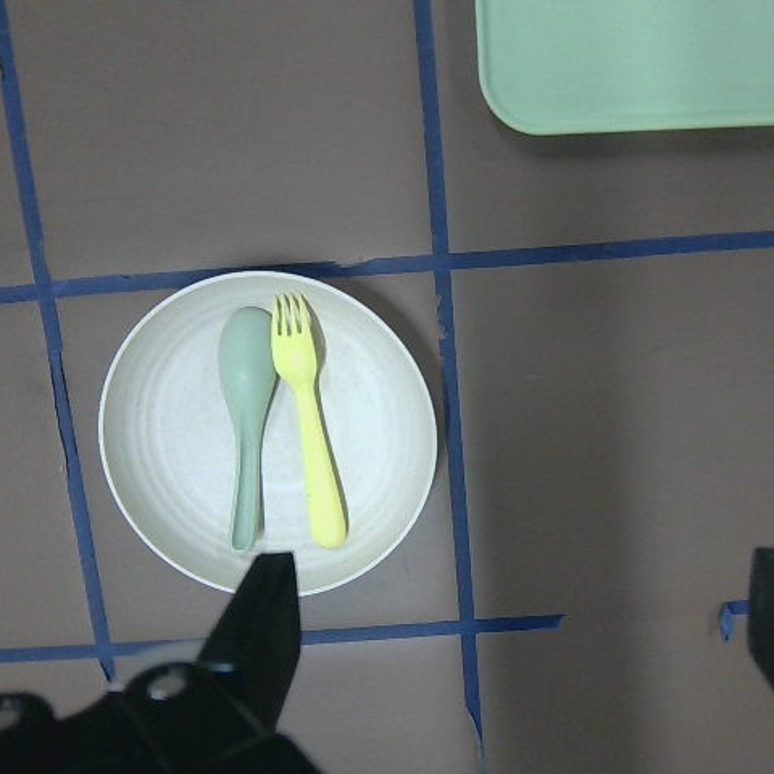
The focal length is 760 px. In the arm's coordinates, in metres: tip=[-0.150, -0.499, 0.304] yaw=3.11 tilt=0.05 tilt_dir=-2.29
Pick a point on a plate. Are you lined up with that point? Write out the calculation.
Plate: at (166, 428)
Where the gripper would land: (482, 365)
Error right in the picture ≈ -0.193 m
Error up in the picture ≈ -0.034 m
Picture right, in the arm's axes = (cos(yaw), sin(yaw)) = (cos(3.11), sin(3.11)) = (-1.000, 0.032)
Picture up, in the arm's axes = (-sin(yaw), cos(yaw)) = (-0.032, -1.000)
Move = error right · picture right + error up · picture up = -0.193 · (-1.000, 0.032) + (-0.034) · (-0.032, -1.000) = (0.194, 0.028) m
Goal = tip + move = (-0.150, -0.499) + (0.194, 0.028) = (0.044, -0.471) m
Distance to move = √(0.194² + 0.028²) = 0.196 m
Lined up (within 0.02 m)? 0.196 ≥ 0.02, so no
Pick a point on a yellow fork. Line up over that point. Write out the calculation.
Yellow fork: at (295, 358)
Where the gripper would land: (482, 365)
Error right in the picture ≈ -0.107 m
Error up in the picture ≈ 0.010 m
Picture right, in the arm's axes = (cos(yaw), sin(yaw)) = (cos(3.11), sin(3.11)) = (-1.000, 0.032)
Picture up, in the arm's axes = (-sin(yaw), cos(yaw)) = (-0.032, -1.000)
Move = error right · picture right + error up · picture up = -0.107 · (-1.000, 0.032) + 0.010 · (-0.032, -1.000) = (0.107, -0.013) m
Goal = tip + move = (-0.150, -0.499) + (0.107, -0.013) = (-0.043, -0.512) m
Distance to move = √(0.107² + (-0.013)²) = 0.108 m
Already lined up (within 0.02 m)? 0.108 ≥ 0.02, so no
